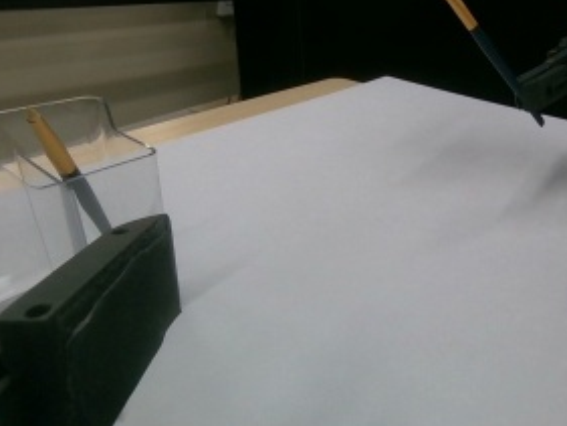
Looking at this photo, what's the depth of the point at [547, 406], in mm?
194
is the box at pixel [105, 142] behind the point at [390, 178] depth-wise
No.
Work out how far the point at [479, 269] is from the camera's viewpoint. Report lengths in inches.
11.1
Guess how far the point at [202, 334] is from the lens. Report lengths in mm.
237
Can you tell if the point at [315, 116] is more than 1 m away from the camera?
No.
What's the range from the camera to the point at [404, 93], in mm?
624
